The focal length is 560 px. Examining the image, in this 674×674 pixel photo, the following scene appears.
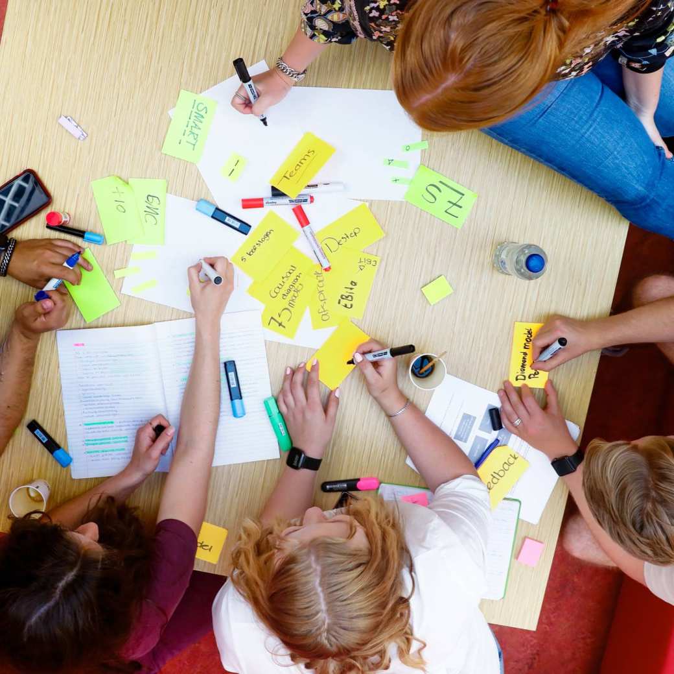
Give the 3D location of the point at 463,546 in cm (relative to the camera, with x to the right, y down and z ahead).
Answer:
(23, 38, 102)

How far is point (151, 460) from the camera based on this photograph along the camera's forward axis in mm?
1135

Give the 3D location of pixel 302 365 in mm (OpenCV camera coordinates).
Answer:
(-71, 60, 1164)

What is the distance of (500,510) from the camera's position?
3.80ft

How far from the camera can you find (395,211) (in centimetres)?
114

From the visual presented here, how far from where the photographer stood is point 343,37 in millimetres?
1066

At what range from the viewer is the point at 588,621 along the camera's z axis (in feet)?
5.91

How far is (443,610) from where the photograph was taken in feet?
3.25

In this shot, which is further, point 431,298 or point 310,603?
point 431,298

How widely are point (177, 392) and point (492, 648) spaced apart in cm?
85

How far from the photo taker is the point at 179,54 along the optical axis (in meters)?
1.13

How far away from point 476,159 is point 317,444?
666mm

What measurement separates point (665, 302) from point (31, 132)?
1385mm

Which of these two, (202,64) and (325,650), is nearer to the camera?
(325,650)

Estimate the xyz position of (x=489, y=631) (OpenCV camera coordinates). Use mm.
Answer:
(320, 617, 1164)

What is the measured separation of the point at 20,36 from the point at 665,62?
50.0 inches

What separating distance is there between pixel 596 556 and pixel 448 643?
999 mm

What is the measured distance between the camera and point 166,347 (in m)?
1.17

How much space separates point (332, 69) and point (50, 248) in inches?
26.9

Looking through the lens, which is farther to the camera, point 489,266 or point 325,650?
point 489,266

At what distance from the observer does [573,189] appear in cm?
115
